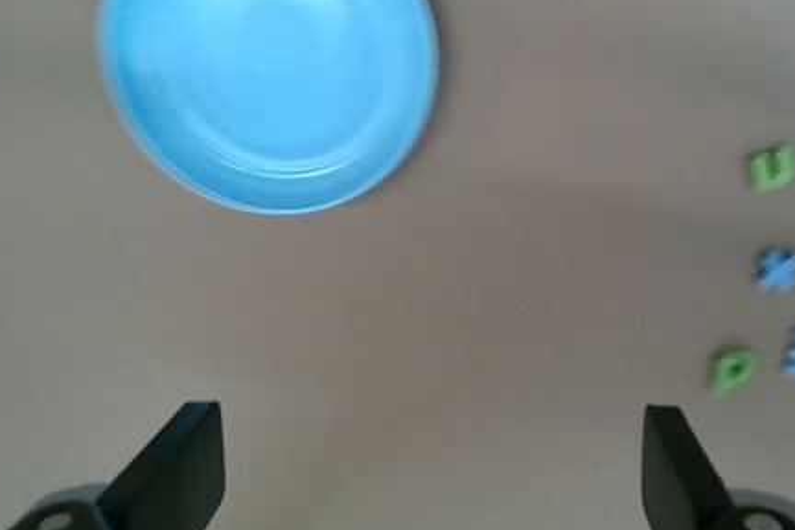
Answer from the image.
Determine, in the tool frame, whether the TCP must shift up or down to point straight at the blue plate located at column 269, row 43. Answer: You'd move up.
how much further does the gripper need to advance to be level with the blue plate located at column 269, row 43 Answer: Estimated 29.2 centimeters.
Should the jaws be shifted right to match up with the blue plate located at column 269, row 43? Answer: no
